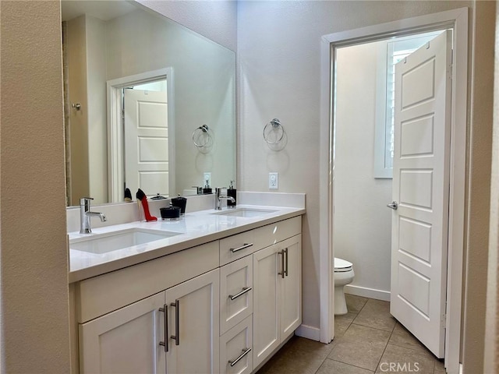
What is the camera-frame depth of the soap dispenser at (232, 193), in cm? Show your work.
Opposite edges: (232, 180), (231, 207)
True size parallel to the image plane: about 19.9 cm
Size in the image = sqrt((232 - 231)^2 + (207 - 180)^2) = 27 px
Focal length: about 350 px
Distance from the camera = focal length * true size / size in the image = 350 * 19.9 / 27 = 258.0 cm
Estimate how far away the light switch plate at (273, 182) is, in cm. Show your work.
Opposite edges: (273, 172), (273, 189)
True size parallel to the image plane: about 12.5 cm
Size in the image = 189 - 172 = 17 px
Distance from the camera = focal length * true size / size in the image = 350 * 12.5 / 17 = 257.4 cm
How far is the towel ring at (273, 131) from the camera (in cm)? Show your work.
Opposite edges: (274, 118), (274, 145)
True size parallel to the image plane: about 19.3 cm
Size in the image = 145 - 118 = 27 px
Distance from the camera = focal length * true size / size in the image = 350 * 19.3 / 27 = 250.2 cm
